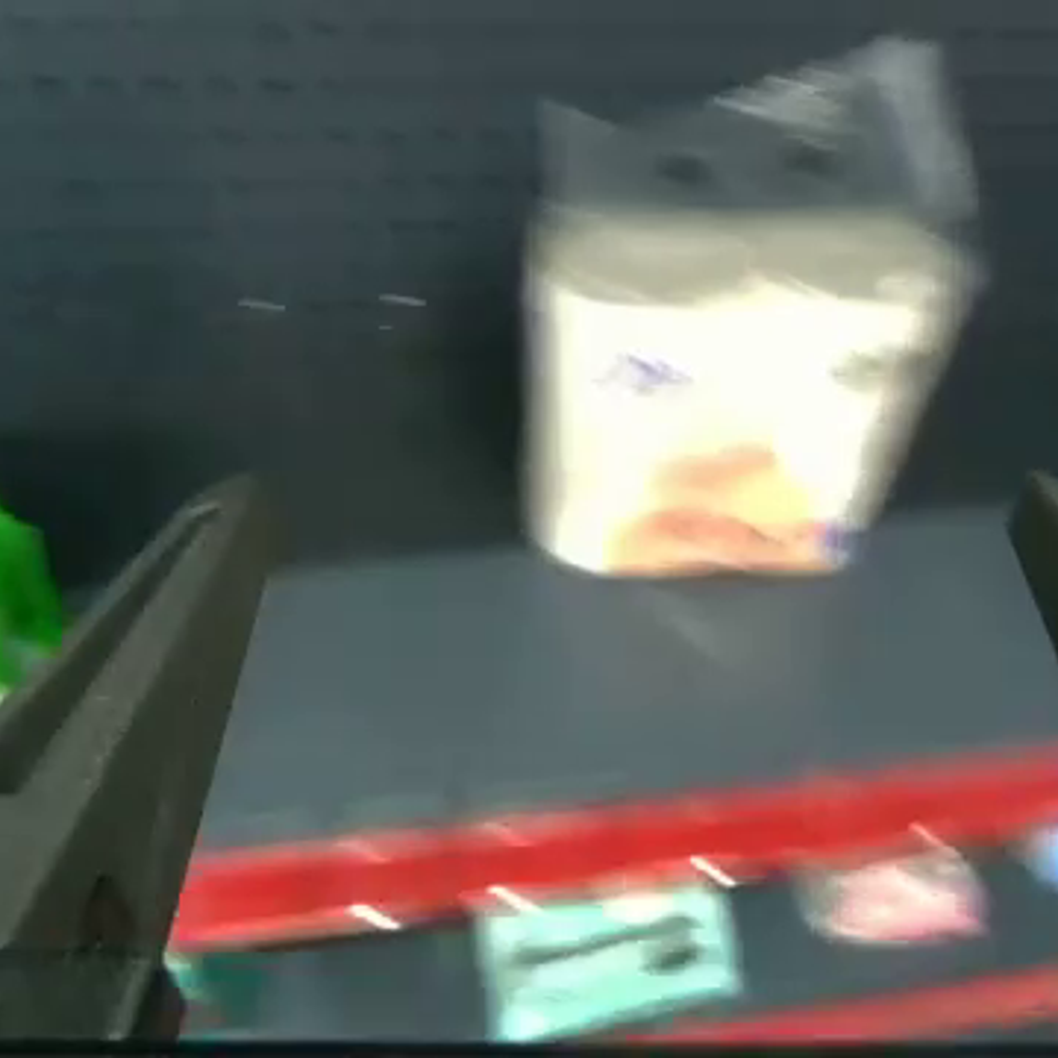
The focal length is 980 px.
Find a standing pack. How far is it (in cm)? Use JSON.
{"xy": [742, 336], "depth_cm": 37.5}
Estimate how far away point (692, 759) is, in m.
0.425
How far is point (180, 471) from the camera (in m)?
0.517
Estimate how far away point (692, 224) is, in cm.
36.3
